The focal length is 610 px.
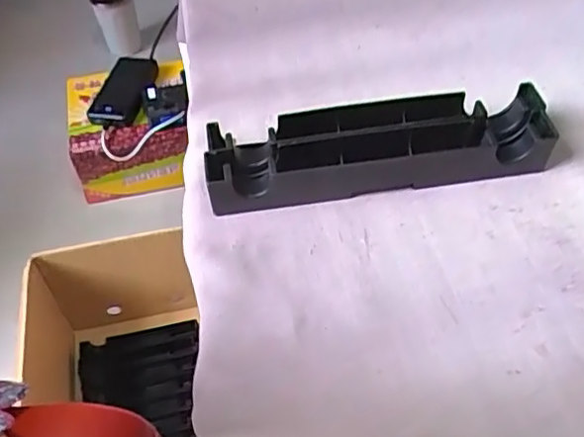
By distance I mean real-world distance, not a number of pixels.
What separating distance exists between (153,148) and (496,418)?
2.790 ft

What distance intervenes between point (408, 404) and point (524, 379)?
0.057 meters

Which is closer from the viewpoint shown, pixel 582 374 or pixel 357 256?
pixel 582 374

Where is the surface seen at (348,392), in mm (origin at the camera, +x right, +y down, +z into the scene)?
(26, 79, 278)

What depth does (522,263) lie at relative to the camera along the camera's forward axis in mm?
323

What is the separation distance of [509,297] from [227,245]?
15.0cm

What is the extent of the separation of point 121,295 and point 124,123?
0.313 m

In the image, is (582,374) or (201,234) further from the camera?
(201,234)

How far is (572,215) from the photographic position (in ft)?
1.129

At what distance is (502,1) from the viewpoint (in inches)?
18.76

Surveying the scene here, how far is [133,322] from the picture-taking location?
0.921 metres

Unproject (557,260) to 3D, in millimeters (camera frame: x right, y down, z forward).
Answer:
(140, 22, 323)

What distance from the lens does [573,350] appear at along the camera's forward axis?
290 millimetres

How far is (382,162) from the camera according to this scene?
0.341 metres

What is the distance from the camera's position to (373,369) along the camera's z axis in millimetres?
285

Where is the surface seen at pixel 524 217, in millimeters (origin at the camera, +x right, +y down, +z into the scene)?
(130, -1, 343)

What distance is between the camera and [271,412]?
0.271 meters

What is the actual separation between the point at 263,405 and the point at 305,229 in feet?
0.340

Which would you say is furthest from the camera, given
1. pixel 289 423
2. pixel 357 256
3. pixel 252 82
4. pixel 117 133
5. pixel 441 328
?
pixel 117 133

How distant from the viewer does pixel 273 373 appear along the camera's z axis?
0.284m

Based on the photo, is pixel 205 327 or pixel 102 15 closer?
pixel 205 327

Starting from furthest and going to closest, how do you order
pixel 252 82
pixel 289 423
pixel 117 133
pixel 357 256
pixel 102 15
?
pixel 102 15
pixel 117 133
pixel 252 82
pixel 357 256
pixel 289 423

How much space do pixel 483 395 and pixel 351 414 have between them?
60 mm
